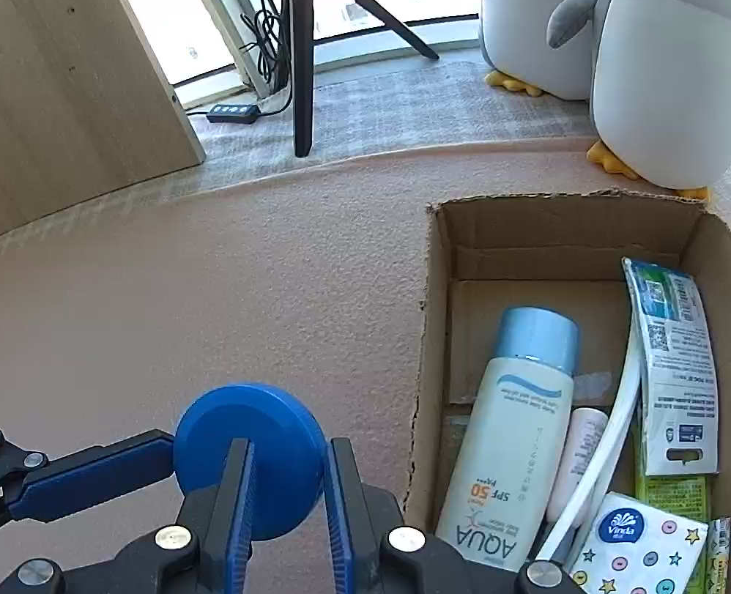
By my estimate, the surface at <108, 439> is 26 cm from the camera.
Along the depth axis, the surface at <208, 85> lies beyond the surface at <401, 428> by 26 cm.
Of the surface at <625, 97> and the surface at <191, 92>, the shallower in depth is the surface at <625, 97>.
